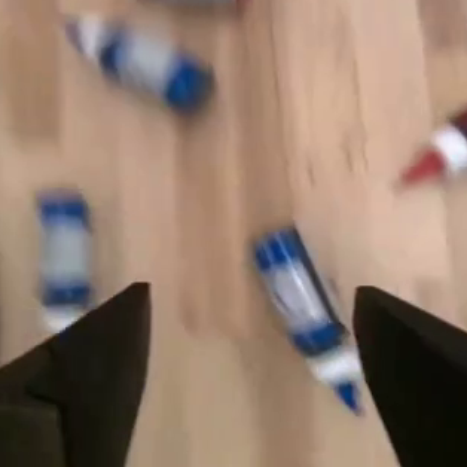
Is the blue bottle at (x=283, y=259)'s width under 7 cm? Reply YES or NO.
YES.
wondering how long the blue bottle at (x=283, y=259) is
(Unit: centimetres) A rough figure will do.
About 13 cm.
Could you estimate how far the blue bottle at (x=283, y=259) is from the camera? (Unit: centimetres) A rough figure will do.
Roughly 29 cm from the viewpoint.
